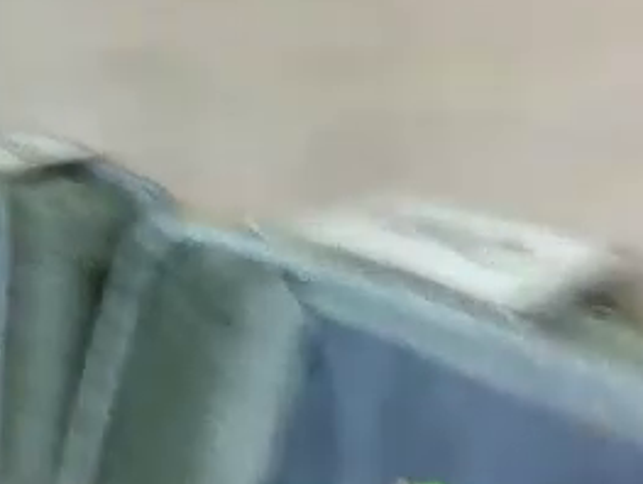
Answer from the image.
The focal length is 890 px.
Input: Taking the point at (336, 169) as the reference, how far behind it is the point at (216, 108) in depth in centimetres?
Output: 7.1 cm, approximately.
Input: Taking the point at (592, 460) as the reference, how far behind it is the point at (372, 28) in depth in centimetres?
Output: 11.5 cm, approximately.
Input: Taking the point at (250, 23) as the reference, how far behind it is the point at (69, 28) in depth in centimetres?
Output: 15.0 cm, approximately.
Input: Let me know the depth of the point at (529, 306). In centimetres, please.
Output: Roughly 27.1 cm from the viewpoint.
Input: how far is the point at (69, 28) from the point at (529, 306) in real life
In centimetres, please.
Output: My estimate is 48.0 cm.
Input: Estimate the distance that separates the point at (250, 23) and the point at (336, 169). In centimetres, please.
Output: Around 11.5 cm, point to point.
